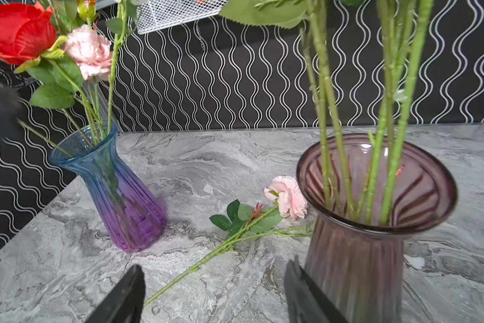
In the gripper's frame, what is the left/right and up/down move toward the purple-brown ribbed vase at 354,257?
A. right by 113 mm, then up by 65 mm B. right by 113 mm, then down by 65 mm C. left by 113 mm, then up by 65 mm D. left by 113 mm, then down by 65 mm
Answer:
B.
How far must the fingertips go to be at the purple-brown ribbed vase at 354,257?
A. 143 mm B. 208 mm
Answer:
A.
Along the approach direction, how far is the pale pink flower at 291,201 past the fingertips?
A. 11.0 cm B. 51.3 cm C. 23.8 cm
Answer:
C.
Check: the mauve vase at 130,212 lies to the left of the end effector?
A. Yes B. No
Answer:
A.
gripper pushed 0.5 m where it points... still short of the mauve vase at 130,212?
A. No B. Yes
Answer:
A.
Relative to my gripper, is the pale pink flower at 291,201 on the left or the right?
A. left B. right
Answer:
B.
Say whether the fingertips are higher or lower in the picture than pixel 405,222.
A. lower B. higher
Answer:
A.
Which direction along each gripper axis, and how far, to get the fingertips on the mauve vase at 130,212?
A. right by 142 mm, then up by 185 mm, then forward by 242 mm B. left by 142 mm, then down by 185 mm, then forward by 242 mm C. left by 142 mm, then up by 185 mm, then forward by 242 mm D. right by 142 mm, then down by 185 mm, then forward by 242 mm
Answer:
B.
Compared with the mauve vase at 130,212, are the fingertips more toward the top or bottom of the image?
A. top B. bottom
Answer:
B.
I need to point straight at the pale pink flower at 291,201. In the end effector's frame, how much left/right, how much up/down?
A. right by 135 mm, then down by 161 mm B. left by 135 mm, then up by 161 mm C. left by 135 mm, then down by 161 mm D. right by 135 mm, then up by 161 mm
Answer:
A.
